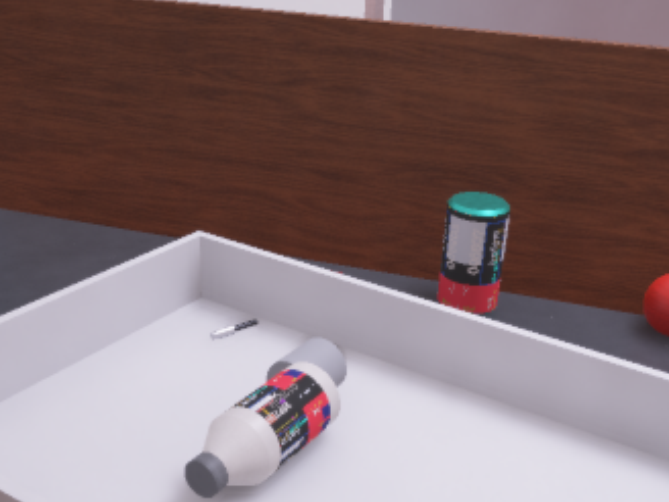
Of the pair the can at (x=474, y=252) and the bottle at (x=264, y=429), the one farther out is the can.
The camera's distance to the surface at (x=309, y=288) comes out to 84.9 centimeters.
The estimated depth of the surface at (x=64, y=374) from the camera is 77.7 centimeters.
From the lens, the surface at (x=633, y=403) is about 69.7 centimeters away.
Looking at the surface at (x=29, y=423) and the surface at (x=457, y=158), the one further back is the surface at (x=457, y=158).
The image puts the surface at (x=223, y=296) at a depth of 91.8 centimeters.
